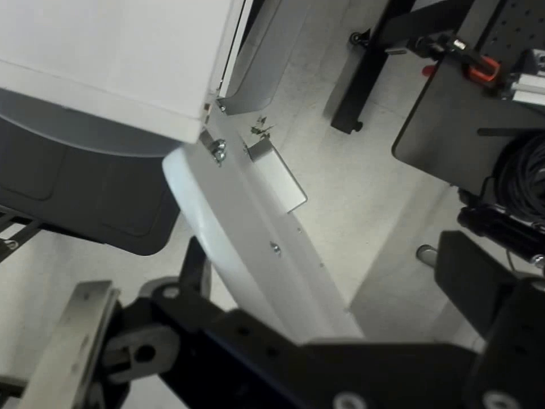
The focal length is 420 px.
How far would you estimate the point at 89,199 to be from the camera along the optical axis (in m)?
1.269

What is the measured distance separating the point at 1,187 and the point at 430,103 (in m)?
1.237

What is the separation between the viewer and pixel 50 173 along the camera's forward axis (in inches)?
49.11

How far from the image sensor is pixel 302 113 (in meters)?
1.420

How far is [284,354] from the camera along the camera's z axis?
8.3cm

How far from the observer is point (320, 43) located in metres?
1.369

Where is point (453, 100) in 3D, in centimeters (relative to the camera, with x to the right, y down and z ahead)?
(29.0, -16.8, 68.6)

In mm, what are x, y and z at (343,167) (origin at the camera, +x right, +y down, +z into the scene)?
(250, -131, 1485)

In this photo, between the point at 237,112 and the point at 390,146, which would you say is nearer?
the point at 237,112

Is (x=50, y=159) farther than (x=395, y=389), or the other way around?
(x=50, y=159)

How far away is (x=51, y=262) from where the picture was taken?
1508mm

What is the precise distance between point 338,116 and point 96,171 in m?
0.778

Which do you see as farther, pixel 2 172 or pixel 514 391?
pixel 2 172

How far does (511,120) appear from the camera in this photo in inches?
27.65

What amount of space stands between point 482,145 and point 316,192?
81.3 centimetres

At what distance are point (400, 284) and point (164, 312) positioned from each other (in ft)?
5.494

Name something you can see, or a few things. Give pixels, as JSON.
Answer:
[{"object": "door", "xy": [252, 249]}]

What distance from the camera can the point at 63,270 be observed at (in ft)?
4.983
